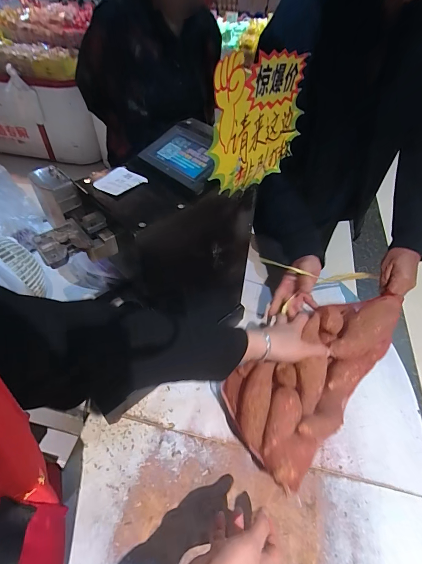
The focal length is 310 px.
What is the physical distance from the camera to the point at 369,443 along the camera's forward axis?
0.56 metres

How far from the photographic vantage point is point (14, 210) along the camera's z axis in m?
0.83

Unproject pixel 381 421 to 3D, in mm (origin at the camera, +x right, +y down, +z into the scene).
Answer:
(326, 268, 587)

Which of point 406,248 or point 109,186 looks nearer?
point 109,186

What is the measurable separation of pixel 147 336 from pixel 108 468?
13.22 inches

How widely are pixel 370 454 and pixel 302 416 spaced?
0.590 feet

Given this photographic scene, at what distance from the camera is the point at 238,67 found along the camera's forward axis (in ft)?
1.02

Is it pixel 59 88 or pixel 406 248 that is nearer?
pixel 406 248

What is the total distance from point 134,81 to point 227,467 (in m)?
1.10

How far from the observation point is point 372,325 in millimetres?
525

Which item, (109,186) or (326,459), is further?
(326,459)

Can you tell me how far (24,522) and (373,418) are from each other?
0.59 metres

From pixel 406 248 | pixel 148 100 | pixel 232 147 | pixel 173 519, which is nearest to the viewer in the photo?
pixel 232 147

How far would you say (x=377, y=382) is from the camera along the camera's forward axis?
62.8 cm

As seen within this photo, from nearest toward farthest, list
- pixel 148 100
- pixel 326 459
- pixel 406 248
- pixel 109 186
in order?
pixel 109 186 < pixel 326 459 < pixel 406 248 < pixel 148 100

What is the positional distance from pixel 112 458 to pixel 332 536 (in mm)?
375

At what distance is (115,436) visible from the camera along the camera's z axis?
0.57 m

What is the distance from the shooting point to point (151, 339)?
1.150ft

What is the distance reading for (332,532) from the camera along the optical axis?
0.47m

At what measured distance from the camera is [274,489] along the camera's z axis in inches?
20.10

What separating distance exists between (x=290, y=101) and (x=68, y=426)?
0.99 meters

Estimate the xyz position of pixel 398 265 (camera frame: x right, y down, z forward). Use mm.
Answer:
(377, -33, 616)

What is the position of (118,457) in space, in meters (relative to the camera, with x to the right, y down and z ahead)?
(-0.163, 0.310, 0.542)
